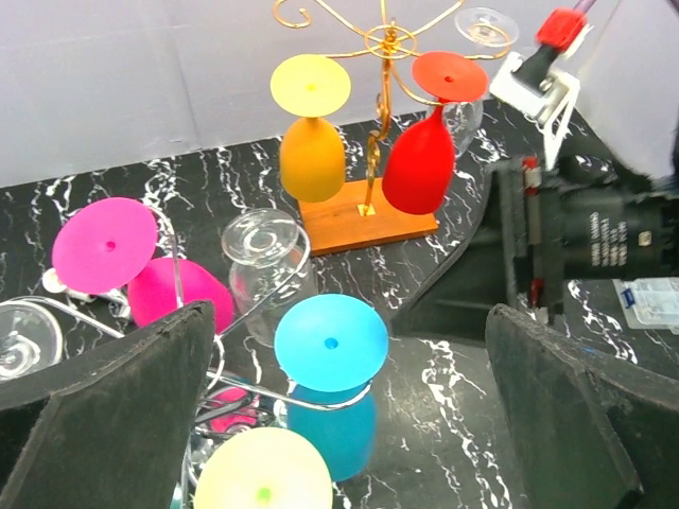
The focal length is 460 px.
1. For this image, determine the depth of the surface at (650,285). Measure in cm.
roughly 68.7 centimetres
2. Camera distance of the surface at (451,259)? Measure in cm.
roughly 25.6 centimetres
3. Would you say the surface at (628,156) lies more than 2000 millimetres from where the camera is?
nope
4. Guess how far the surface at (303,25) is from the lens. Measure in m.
roughly 0.629 metres
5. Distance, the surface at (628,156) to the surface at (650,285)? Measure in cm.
roughly 33.2 centimetres
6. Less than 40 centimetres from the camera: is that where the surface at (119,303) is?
nope
